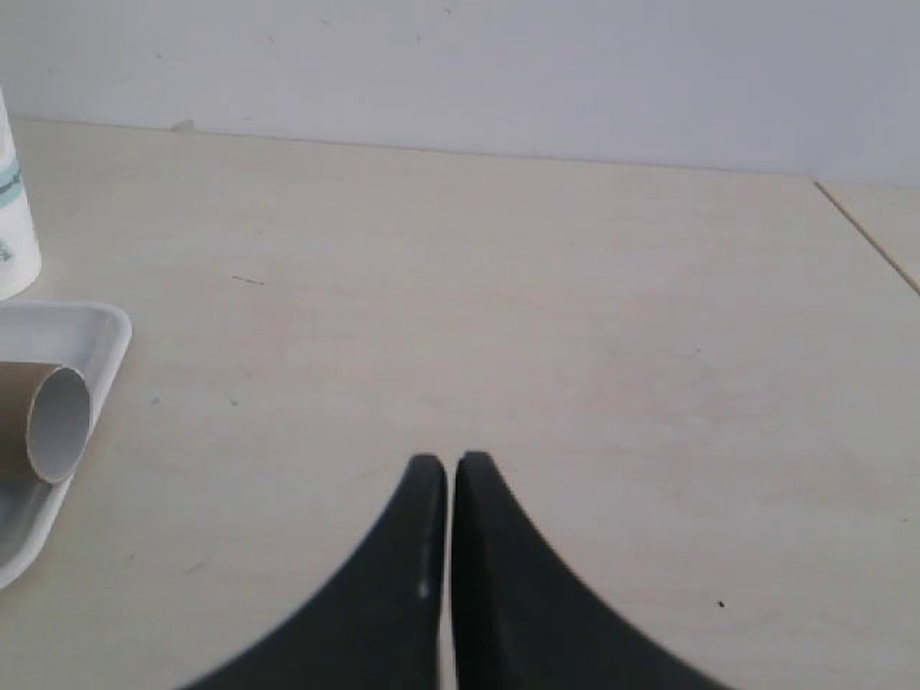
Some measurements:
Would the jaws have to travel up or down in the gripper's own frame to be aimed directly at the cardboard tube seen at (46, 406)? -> down
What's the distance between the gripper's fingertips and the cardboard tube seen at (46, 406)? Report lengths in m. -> 0.261 meters
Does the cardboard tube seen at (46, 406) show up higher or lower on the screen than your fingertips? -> higher
